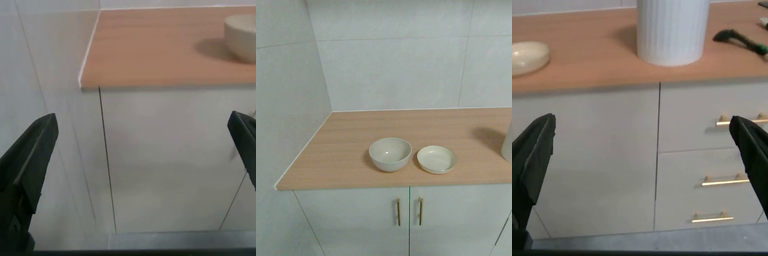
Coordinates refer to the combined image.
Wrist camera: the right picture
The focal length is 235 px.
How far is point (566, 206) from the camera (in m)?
0.77
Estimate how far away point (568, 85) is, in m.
0.45
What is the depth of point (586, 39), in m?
0.63
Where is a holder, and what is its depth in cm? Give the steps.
Location: (673, 30)
Opposite edges: (637, 33), (705, 33)
Size in pixels = 705 - 637 = 68 px
Actual size ~ 13.4 cm
Distance = focal length * actual size / size in pixels = 235 * 13.4 / 68 = 46.3 cm
